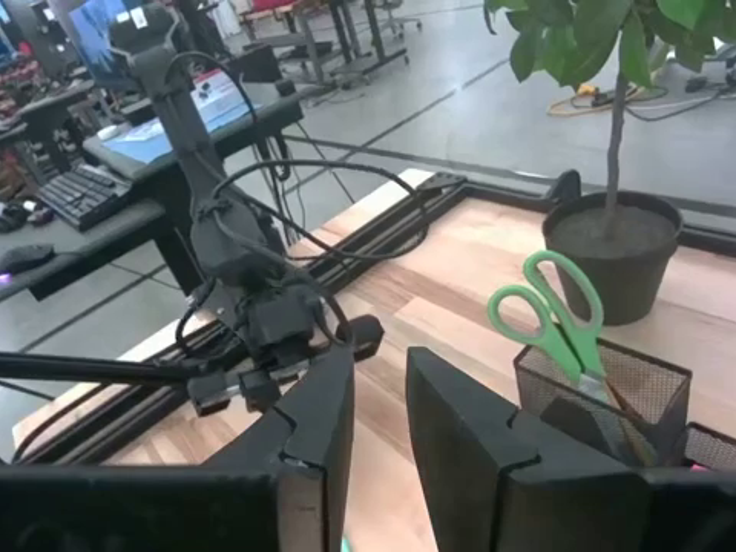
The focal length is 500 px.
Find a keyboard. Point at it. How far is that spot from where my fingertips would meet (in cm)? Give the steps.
Where the fingertips would meet: pixel (381, 364), depth ≈ 10.9 cm
Keyboard: pixel (83, 193), depth ≈ 113.8 cm
Forward = object depth − fingertip depth = 113.8 − 10.9 = 102.9 cm
Right of the fingertips ≈ -58.4 cm
Down from the fingertips ≈ -21.4 cm
Distance = √(forward² + right² + down²) = √(102.9² + (-58.4)² + (-21.4)²) = 120.2 cm
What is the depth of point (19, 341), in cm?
264.9
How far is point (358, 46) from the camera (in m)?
5.154
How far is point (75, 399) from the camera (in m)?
0.654
